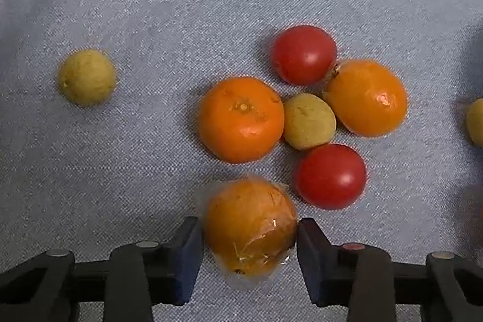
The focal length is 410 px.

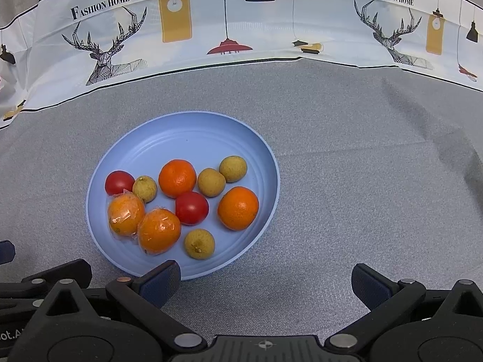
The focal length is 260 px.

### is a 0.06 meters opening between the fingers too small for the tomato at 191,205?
No

